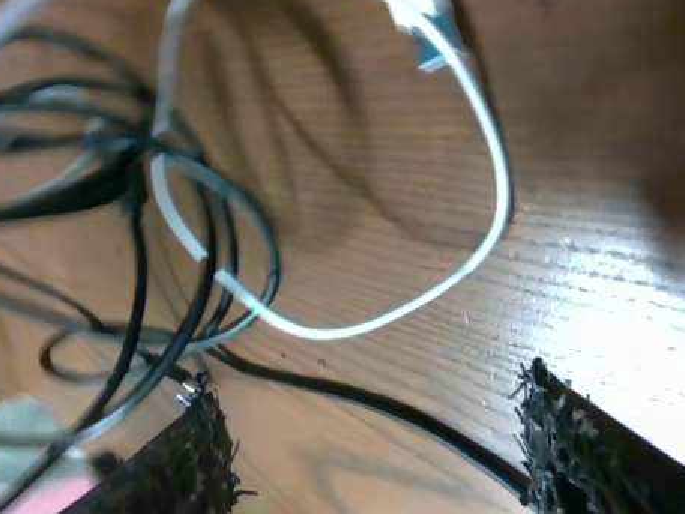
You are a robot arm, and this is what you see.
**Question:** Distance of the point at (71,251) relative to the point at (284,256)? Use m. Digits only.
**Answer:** 0.285

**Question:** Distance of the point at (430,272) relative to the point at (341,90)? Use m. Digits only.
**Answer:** 0.068

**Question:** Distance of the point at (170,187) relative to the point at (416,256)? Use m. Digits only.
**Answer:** 0.161

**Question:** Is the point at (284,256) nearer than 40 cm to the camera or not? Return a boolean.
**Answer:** true

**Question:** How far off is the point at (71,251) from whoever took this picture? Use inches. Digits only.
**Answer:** 16.3

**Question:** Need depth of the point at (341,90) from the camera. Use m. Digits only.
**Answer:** 0.164

